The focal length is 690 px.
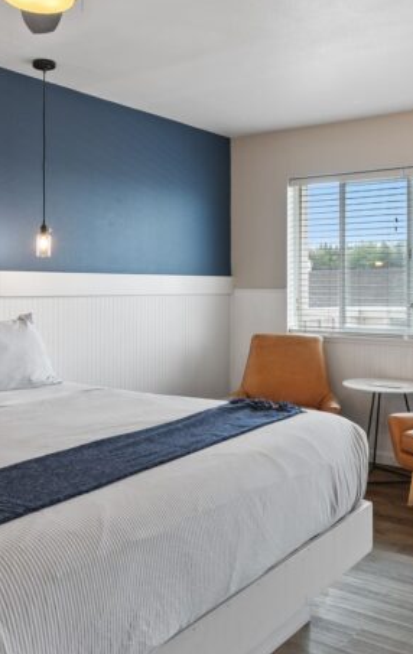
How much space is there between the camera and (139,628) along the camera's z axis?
63.3 inches

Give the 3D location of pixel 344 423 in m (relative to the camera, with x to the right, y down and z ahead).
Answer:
(0.55, 0.38, 2.80)

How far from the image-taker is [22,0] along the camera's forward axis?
209 centimetres

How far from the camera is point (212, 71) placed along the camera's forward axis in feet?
12.8

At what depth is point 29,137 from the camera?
3.97 meters

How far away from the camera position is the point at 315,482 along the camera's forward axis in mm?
2429

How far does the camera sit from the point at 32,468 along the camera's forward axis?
6.43ft

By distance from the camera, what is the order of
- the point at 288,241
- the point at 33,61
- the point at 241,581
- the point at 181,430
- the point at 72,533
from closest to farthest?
the point at 72,533 < the point at 241,581 < the point at 181,430 < the point at 33,61 < the point at 288,241

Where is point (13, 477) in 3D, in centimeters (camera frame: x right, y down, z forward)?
(-52, 40, 187)

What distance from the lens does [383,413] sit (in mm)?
5006

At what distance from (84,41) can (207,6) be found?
743mm

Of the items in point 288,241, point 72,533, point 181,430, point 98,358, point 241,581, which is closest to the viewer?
point 72,533

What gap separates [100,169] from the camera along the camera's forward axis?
14.6 ft

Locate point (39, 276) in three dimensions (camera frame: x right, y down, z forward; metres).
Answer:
(-0.98, -0.30, 4.05)

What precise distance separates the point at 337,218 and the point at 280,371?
125 centimetres

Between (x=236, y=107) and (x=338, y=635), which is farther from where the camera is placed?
(x=236, y=107)

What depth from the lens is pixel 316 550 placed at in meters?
2.44

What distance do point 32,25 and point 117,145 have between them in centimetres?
213

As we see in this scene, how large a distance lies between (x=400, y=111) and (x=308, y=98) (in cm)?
76

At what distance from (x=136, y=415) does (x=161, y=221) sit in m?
2.47

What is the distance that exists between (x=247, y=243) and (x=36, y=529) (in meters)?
4.29

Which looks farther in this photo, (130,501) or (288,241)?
(288,241)
